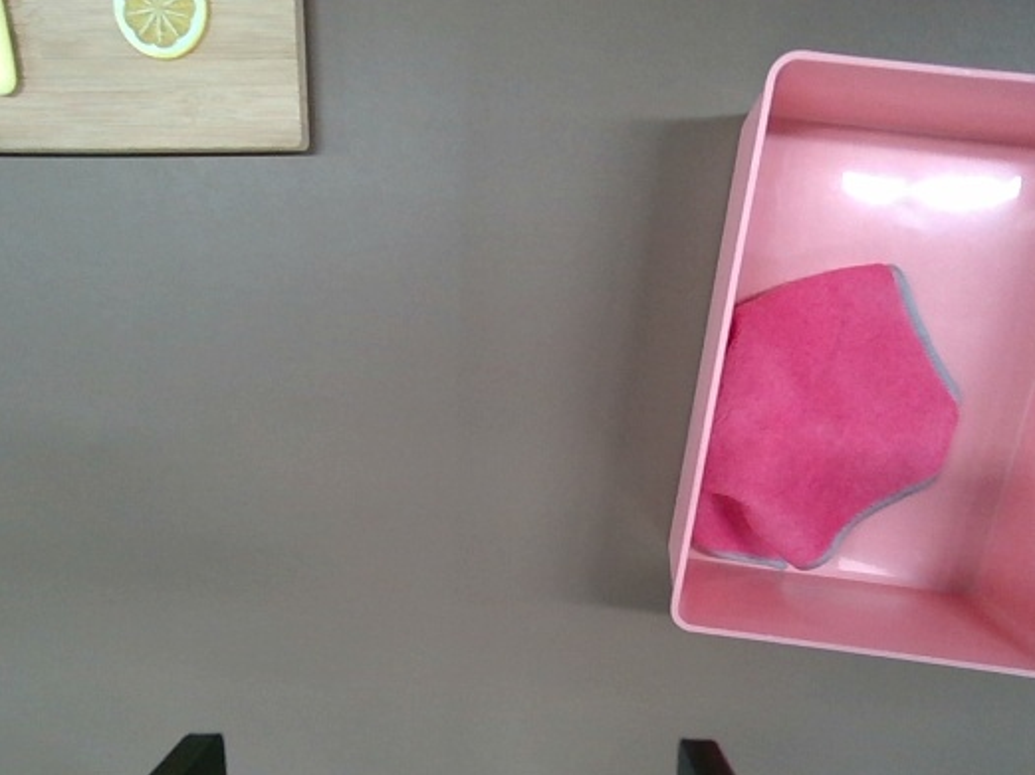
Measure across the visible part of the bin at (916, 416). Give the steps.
Actual size ≈ 32.3 cm
Edge pixels: (884, 655), (963, 69)
Size in pixels = √((963 − 884)² + (655 − 69)²) = 591 px
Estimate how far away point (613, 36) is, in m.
0.471
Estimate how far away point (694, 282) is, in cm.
50.6
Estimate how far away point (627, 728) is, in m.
0.598
